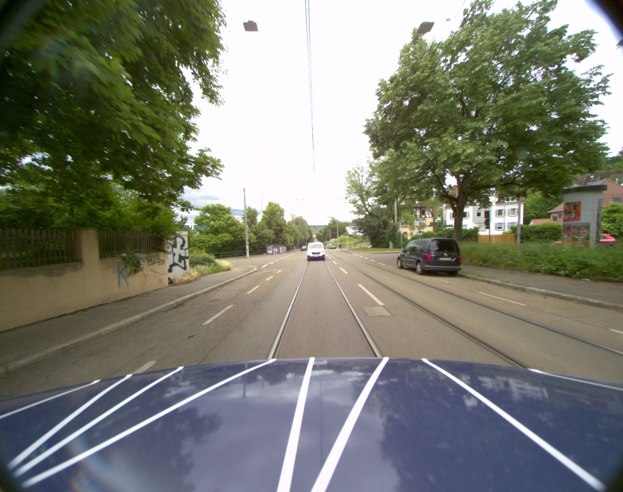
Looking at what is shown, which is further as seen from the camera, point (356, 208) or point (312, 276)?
point (356, 208)

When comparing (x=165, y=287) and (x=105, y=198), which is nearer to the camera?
(x=105, y=198)

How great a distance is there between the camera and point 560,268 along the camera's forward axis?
8.17 metres

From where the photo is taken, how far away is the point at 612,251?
26.7 ft

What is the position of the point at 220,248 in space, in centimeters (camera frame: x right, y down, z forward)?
(-1539, -1, 3642)

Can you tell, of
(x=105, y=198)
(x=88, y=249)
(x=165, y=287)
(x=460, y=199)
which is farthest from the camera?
(x=460, y=199)

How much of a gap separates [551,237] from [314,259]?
77.2 feet

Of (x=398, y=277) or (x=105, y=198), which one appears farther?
(x=398, y=277)

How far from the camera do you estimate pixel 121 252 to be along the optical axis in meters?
6.85

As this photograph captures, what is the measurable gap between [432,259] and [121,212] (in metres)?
12.0

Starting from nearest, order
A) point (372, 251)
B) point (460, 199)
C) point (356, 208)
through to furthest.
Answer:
point (460, 199) → point (372, 251) → point (356, 208)

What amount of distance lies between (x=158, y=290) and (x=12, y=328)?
13.0 feet

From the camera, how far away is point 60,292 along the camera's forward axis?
505 centimetres

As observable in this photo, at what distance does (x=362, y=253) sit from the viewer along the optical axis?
3270 cm

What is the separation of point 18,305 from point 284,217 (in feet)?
185

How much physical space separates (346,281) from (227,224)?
36518mm

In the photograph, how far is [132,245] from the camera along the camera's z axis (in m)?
7.26

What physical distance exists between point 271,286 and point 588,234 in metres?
17.1

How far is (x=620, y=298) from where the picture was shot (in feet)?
18.9

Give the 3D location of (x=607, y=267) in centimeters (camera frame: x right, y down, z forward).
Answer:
(925, 58, 686)

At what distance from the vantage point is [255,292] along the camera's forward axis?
8343 millimetres

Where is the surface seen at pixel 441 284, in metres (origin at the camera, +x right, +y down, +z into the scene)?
(5.04, 1.42, 8.55)

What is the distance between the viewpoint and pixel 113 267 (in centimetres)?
636
